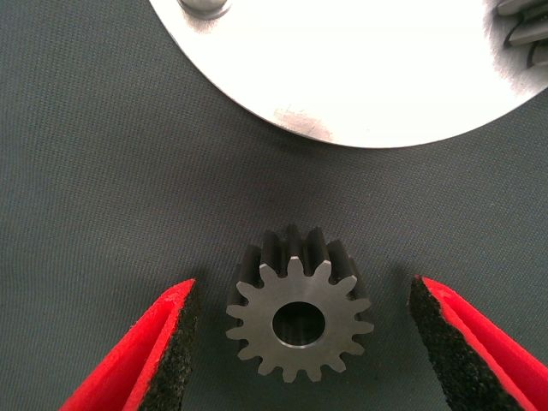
Prompt: Along the viewing direction, how far away is the point at (24, 370)?
Response: Around 13.6 cm.

Prompt: What is the depth value of the point at (333, 210)?
Response: Approximately 11.2 cm.

Prompt: How far does the point at (358, 98) lie from the point of view of this shot?
Response: It's roughly 9.3 cm from the lens.

